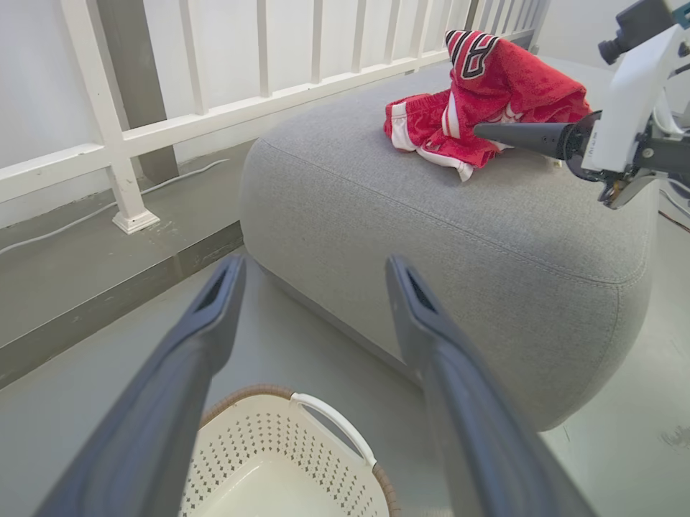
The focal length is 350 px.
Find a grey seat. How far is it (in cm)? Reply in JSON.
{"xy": [529, 257], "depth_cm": 33.0}
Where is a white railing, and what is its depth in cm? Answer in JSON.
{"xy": [111, 159], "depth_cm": 62.4}
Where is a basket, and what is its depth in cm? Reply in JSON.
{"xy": [273, 467], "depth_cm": 45.5}
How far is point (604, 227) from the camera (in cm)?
33.9
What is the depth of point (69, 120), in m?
0.747
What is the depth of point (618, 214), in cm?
35.7
